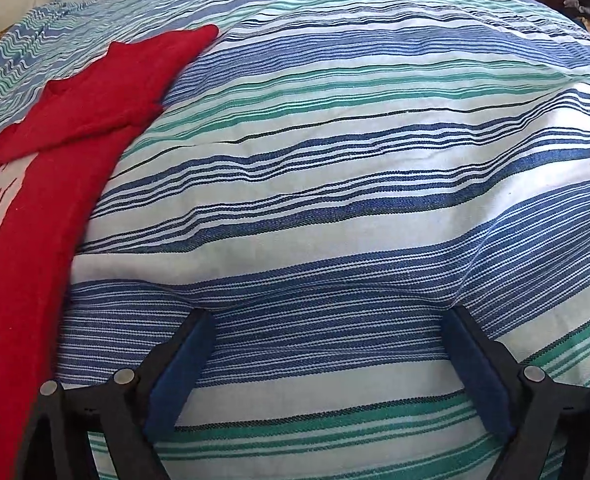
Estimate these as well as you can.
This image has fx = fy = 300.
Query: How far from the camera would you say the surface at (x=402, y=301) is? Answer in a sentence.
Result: Seen from the camera, the surface at (x=402, y=301) lies at a depth of 95 mm.
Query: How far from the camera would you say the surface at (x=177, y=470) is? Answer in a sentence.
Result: Seen from the camera, the surface at (x=177, y=470) lies at a depth of 74 mm.
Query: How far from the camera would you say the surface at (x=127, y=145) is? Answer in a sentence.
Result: Seen from the camera, the surface at (x=127, y=145) lies at a depth of 154 mm.
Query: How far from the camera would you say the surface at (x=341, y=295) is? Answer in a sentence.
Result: Seen from the camera, the surface at (x=341, y=295) lies at a depth of 99 mm.
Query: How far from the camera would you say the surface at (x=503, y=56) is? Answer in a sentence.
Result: Seen from the camera, the surface at (x=503, y=56) lies at a depth of 160 mm.
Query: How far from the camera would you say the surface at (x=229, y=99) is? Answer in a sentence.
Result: Seen from the camera, the surface at (x=229, y=99) lies at a depth of 160 mm.
